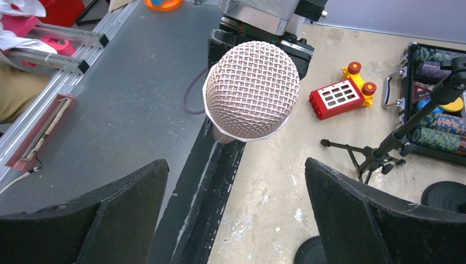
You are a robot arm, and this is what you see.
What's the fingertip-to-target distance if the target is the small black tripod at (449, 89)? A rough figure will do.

~10 in.

